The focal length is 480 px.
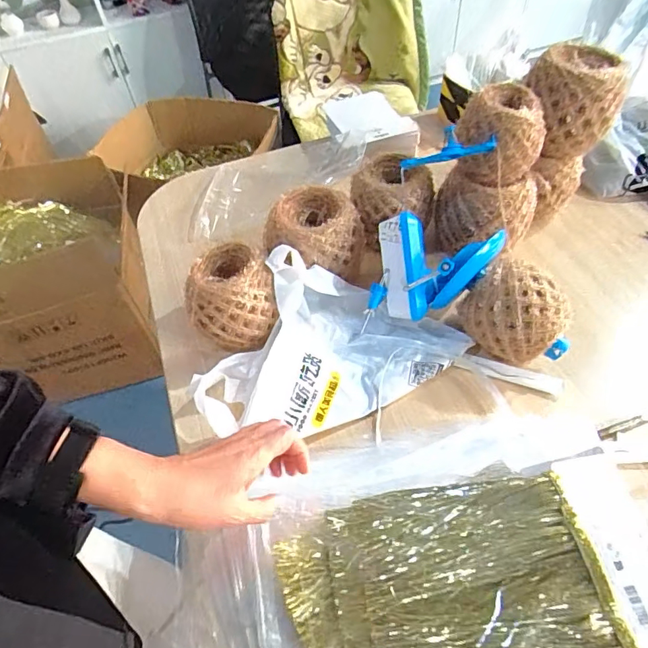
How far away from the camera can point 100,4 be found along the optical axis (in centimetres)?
203.2

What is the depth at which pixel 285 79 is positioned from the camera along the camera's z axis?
1770mm

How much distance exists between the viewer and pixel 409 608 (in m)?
0.394

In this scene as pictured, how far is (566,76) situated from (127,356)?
4.280 feet

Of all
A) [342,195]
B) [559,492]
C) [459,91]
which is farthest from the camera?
[459,91]

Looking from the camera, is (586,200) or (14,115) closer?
(586,200)

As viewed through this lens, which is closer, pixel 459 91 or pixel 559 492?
pixel 559 492

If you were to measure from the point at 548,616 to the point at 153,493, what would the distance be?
1.021 ft

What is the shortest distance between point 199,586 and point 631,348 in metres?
0.718

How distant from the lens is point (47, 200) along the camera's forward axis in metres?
1.373

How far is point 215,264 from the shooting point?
72.0 cm

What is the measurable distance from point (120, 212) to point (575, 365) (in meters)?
1.298

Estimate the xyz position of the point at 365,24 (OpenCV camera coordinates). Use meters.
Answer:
(0.138, -1.002, 1.606)

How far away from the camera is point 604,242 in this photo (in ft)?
2.740

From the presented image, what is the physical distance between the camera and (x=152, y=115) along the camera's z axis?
6.318 ft

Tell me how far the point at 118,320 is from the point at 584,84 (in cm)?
120.9

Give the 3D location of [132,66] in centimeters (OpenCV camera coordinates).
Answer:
(-86.8, -116.7, 217.6)

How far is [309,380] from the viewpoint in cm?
65.8

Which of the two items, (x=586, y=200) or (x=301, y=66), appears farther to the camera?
(x=301, y=66)

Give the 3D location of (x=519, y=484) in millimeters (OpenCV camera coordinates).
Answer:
(169, 139, 419)

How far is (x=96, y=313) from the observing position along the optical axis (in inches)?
52.04

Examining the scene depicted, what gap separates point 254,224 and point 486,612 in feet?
2.458

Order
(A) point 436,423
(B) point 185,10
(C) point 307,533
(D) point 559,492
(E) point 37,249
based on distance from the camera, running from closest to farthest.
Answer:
(D) point 559,492
(C) point 307,533
(A) point 436,423
(E) point 37,249
(B) point 185,10
